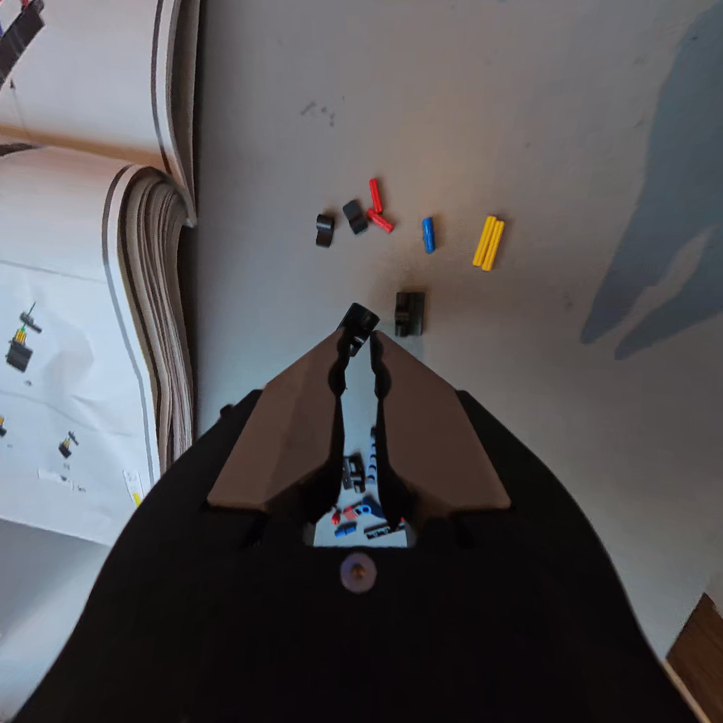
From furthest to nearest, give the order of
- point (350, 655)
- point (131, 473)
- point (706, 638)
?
point (706, 638) → point (131, 473) → point (350, 655)

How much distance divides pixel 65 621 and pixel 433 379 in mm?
434

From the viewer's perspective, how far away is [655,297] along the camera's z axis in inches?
6.09

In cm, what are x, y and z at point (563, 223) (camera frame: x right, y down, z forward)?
(10.0, -6.8, 15.0)

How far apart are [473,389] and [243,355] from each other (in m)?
0.142

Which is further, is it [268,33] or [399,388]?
[268,33]

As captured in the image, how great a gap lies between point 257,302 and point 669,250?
21.5 centimetres

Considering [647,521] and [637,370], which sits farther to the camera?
[647,521]

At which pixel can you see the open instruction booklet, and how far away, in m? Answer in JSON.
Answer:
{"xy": [78, 273], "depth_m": 0.128}

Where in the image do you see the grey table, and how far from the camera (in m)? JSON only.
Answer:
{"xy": [508, 117], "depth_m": 0.140}

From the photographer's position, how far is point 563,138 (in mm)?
140

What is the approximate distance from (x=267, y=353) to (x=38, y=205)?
11.3cm

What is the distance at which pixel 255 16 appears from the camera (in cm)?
13.9

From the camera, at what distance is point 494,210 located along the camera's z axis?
5.96 inches

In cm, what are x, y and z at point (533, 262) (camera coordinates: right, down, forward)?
(8.9, -5.1, 15.7)

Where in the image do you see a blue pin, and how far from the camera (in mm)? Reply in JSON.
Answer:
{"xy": [429, 234], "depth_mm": 153}

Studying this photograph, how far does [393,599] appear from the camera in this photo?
0.154ft

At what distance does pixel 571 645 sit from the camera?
1.67 inches

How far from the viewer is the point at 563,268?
0.156 m

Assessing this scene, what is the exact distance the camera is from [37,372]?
0.552 ft

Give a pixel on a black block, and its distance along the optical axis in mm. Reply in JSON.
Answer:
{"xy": [409, 313], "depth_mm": 166}
